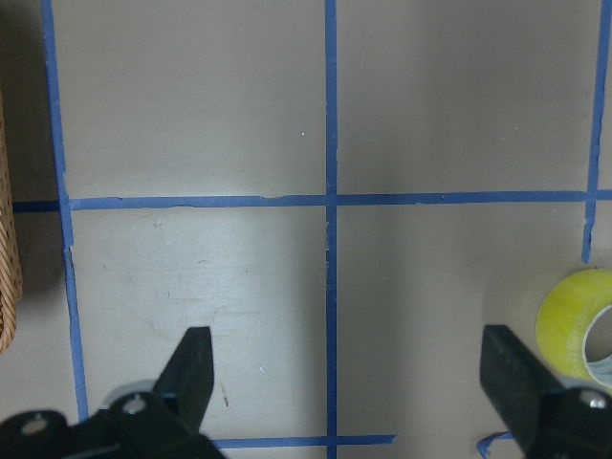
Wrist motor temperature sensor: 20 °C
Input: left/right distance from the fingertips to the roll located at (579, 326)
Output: right by 20.9 cm
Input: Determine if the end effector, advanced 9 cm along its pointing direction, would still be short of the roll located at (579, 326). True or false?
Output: true
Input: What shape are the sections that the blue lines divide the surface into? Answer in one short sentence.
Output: The sections are roughly rectangular.
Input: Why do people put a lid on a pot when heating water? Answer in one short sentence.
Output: A lid keeps the heat in so the water boils faster.
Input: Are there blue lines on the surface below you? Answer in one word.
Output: Yes
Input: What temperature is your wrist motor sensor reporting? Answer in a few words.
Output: 20 °C
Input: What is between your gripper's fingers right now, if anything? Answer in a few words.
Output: Nothing, the gripper is empty.
